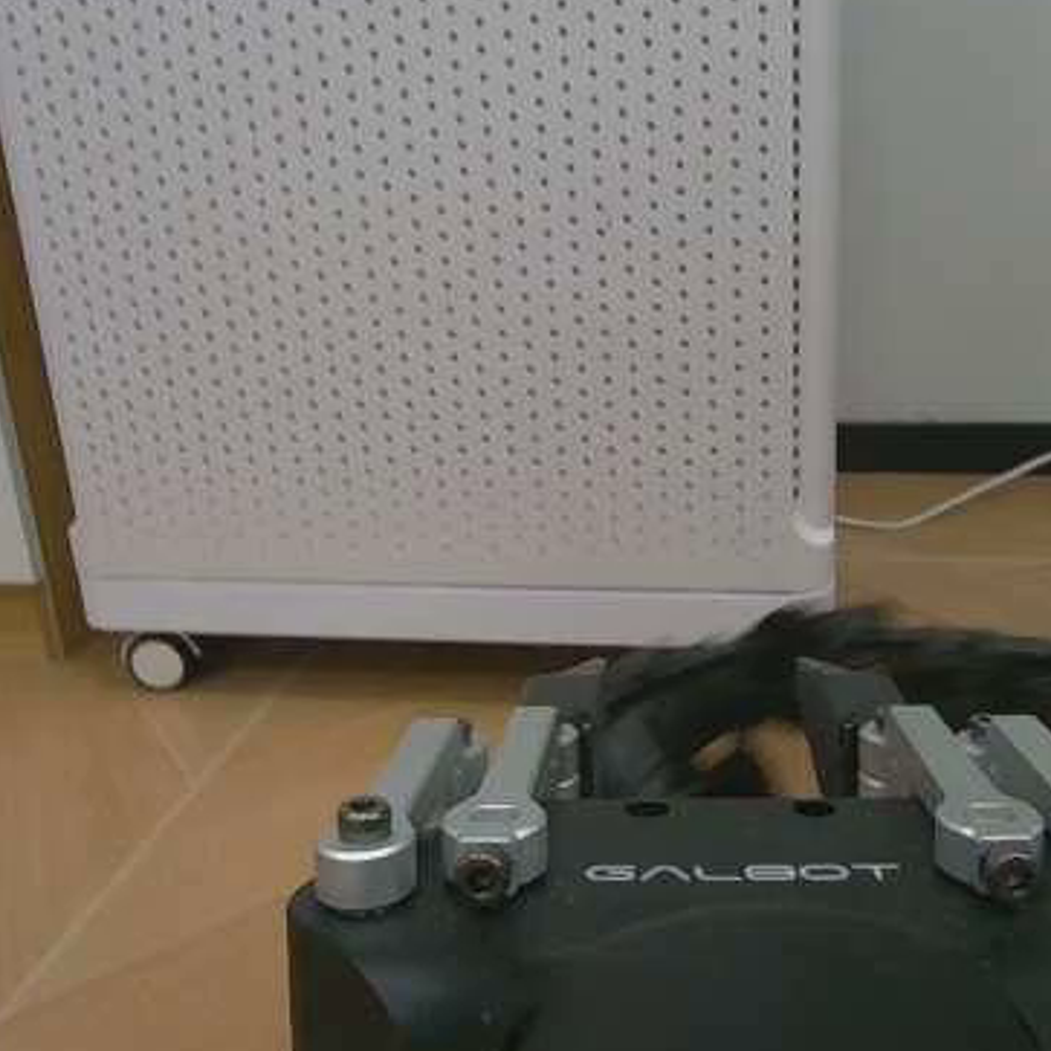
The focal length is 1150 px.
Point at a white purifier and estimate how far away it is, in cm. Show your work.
Location: (415, 47)
Endpoints: (13, 185), (835, 185)
Apparent size = 835 − 13 = 822 px
True size ≈ 54.7 cm
Distance = focal length × true size ÷ apparent size = 1150 × 54.7 ÷ 822 = 76.5 cm
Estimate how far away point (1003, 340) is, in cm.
123.3
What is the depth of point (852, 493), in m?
1.235
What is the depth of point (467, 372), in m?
0.763
